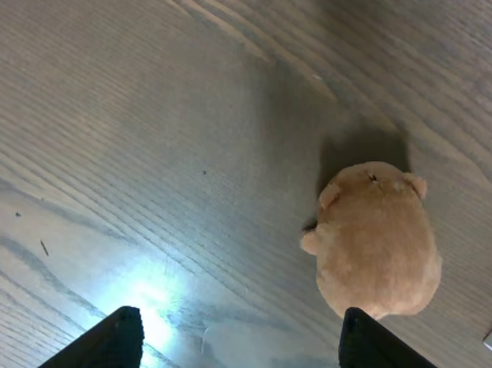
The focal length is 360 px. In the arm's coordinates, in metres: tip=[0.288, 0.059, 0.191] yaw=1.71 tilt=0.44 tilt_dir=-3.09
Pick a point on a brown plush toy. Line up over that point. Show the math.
Brown plush toy: at (370, 241)
Going straight down, the gripper lands at: (224, 233)
Gap right in the picture: about 0.088 m
Gap up in the picture: about 0.006 m, ignoring height (the point only appears below the landing spot because of the viewpoint)
Picture right, in the arm's axes = (cos(yaw), sin(yaw)) = (cos(1.71), sin(1.71)) = (-0.139, 0.990)
Picture up, in the arm's axes = (-sin(yaw), cos(yaw)) = (-0.990, -0.139)
Move = gap right * picture right + gap up * picture up = 0.088 * (-0.139, 0.990) + 0.006 * (-0.990, -0.139) = (-0.018, 0.086) m
Target = tip + move = (0.288, 0.059) + (-0.018, 0.086) = (0.270, 0.145) m
Length of the move = sqrt((-0.018)^2 + 0.086^2) = 0.088 m
Already lined up (within 0.02 m)? 0.088 >= 0.02, so no
